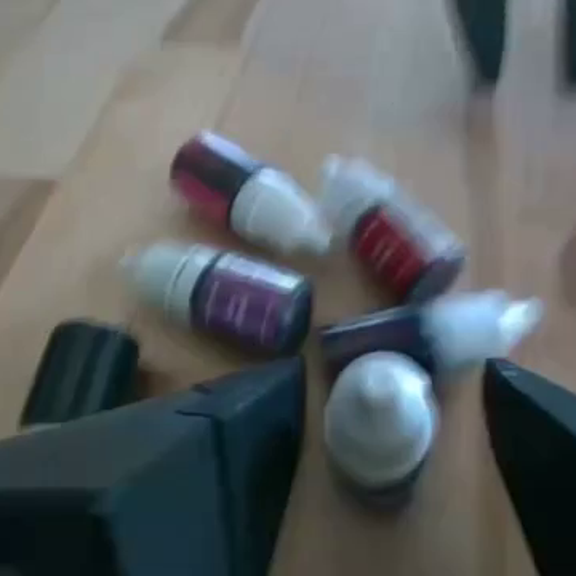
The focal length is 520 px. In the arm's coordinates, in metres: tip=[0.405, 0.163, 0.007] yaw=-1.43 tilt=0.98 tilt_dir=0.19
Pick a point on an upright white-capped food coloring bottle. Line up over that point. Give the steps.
Upright white-capped food coloring bottle: pixel (380, 420)
Spot straight below the gripper: (400, 379)
Gap right in the picture: about -0.005 m
Gap up in the picture: about -0.019 m
Picture right, in the arm's axes = (cos(yaw), sin(yaw)) = (cos(-1.43), sin(-1.43)) = (0.140, -0.990)
Picture up, in the arm's axes = (-sin(yaw), cos(yaw)) = (0.990, 0.140)
Move = gap right * picture right + gap up * picture up = -0.005 * (0.140, -0.990) + (-0.019) * (0.990, 0.140) = (-0.020, 0.002) m
New position = tip + move = (0.405, 0.163) + (-0.020, 0.002) = (0.385, 0.165) m
Length of the move = sqrt((-0.020)^2 + 0.002^2) = 0.02010 m
Lined up to begin with (within 0.02 m)? 0.02010 >= 0.02, so no
